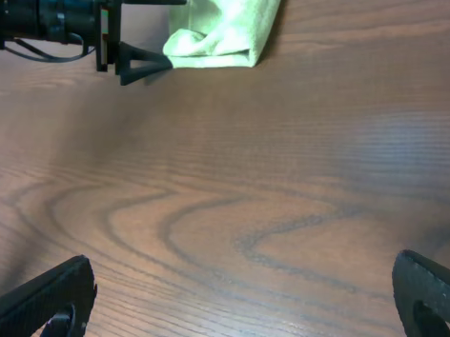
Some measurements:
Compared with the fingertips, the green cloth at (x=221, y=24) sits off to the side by 0.020 meters to the left.
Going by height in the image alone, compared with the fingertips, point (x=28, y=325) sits lower.
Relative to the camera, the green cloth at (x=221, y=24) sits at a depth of 0.372 meters.
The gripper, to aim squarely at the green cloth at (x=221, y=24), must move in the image up.
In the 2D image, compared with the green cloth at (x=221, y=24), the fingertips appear lower.
